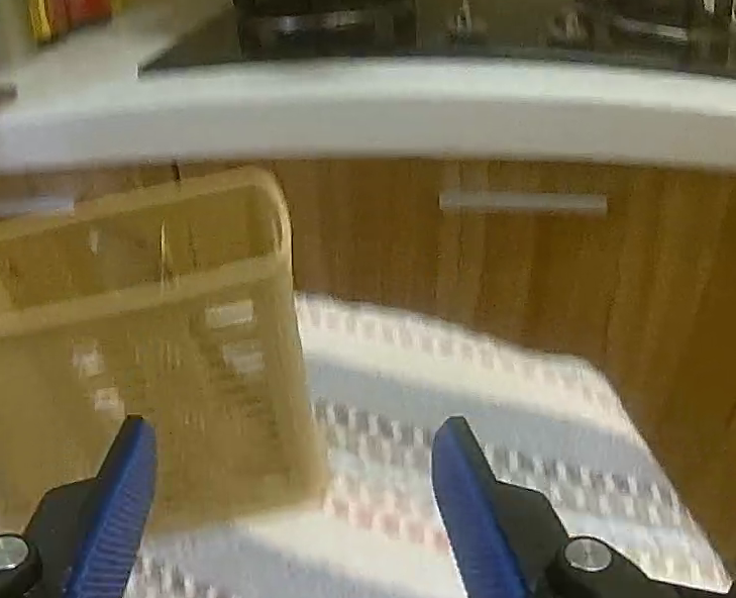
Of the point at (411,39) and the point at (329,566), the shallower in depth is the point at (329,566).
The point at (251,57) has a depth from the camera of 551 millimetres.
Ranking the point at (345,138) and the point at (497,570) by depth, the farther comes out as the point at (345,138).
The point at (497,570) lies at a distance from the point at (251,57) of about 556 millimetres.
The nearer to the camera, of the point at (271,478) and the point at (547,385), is the point at (271,478).
